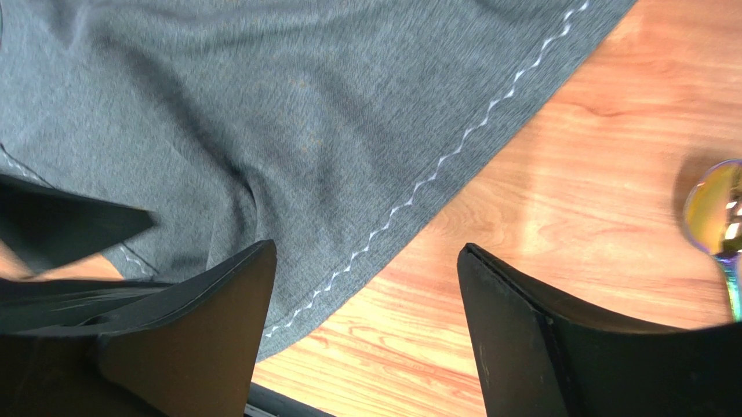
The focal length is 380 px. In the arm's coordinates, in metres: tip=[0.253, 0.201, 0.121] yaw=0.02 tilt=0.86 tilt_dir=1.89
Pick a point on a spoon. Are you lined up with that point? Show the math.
Spoon: at (716, 211)
Where the gripper would land if lowered vertically: (421, 221)
Error right in the image ≈ 0.151 m
Error up in the image ≈ 0.011 m
Image right, in the arm's axes = (cos(yaw), sin(yaw)) = (cos(0.02), sin(0.02)) = (1.000, 0.020)
Image up, in the arm's axes = (-sin(yaw), cos(yaw)) = (-0.020, 1.000)
Move = error right · image right + error up · image up = 0.151 · (1.000, 0.020) + 0.011 · (-0.020, 1.000) = (0.151, 0.014) m
New position = tip + move = (0.253, 0.201) + (0.151, 0.014) = (0.404, 0.215) m
Distance to move = √(0.151² + 0.014²) = 0.152 m
Lined up (within 0.02 m)? 0.152 ≥ 0.02, so no
